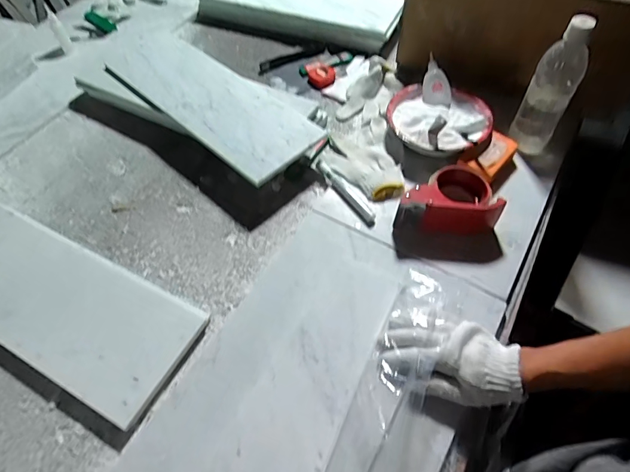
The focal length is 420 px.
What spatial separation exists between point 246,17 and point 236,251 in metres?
0.65

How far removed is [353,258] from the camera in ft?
1.95

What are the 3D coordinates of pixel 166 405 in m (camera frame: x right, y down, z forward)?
(-0.179, 0.205, 0.506)

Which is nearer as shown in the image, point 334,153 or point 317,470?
point 317,470

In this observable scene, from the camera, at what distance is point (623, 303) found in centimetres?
68.0

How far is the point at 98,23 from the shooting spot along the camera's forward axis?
1016mm

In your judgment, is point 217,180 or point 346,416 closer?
point 346,416

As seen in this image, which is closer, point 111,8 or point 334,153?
point 334,153

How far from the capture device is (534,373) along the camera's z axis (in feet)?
1.46

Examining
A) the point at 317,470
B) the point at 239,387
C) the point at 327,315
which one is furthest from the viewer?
the point at 327,315

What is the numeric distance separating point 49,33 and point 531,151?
1037 mm

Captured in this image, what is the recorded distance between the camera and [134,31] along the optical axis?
103.3 centimetres

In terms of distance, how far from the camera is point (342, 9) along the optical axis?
935mm

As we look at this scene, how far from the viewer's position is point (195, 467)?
45.4 centimetres

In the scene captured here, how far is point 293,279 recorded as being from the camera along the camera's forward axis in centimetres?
59.6

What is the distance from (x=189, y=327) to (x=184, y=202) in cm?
23.3

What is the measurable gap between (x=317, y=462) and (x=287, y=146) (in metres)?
0.45

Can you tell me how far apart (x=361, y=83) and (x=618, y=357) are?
1.964ft

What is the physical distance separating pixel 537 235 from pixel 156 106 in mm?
672

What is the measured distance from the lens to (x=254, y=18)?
3.257 ft

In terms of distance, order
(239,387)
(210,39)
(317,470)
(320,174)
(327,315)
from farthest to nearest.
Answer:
(210,39) > (320,174) > (327,315) > (239,387) > (317,470)

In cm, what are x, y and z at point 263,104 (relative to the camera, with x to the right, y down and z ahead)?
(-8.9, -22.7, 72.9)

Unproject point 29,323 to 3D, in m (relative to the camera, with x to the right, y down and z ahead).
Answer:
(-0.377, 0.116, 0.556)
